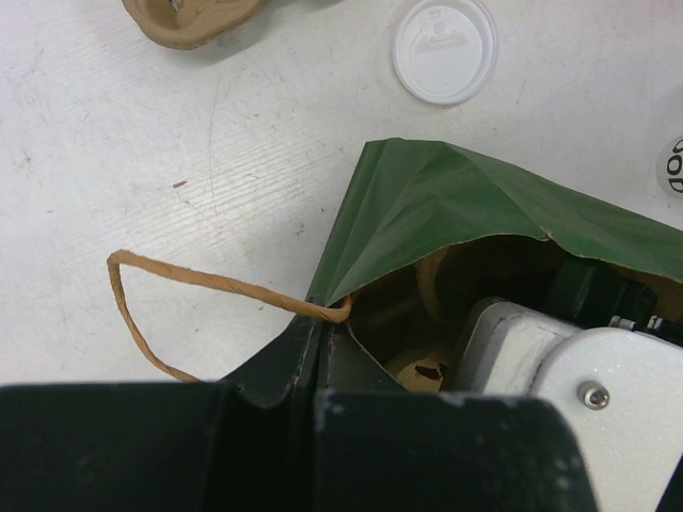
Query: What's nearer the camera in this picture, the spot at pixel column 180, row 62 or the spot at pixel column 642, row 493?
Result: The spot at pixel column 642, row 493 is closest.
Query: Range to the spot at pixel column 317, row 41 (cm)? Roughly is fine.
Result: The depth is 37 cm.
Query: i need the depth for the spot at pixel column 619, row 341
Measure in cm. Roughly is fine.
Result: The camera is 8 cm from the spot at pixel column 619, row 341.
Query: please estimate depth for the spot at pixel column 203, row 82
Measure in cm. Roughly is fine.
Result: Roughly 36 cm from the viewpoint.
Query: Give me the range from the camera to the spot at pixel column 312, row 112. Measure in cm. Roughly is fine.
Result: Close to 37 cm.
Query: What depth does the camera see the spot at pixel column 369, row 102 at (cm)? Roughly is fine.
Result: Somewhere near 38 cm.
